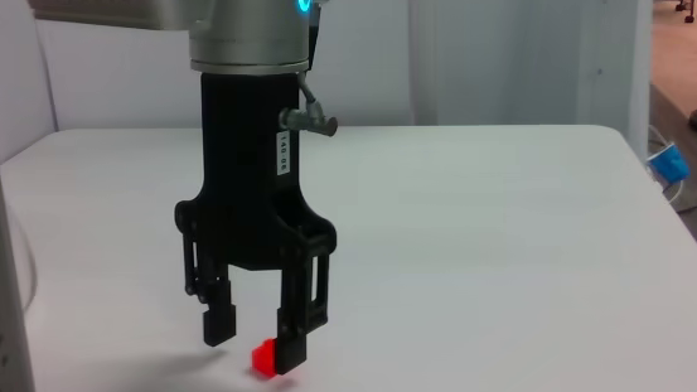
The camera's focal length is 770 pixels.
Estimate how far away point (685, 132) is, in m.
2.663
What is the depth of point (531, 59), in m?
0.805
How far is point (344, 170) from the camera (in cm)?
66.4
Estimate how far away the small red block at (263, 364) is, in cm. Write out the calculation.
Real size ≈ 1.8 cm
Edge pixels: (262, 342), (264, 377)
Size in the image = √((264 - 262)² + (377 - 342)²) = 35 px
Depth = focal length · real size / size in the image = 770 · 1.8 / 35 = 39.6 cm
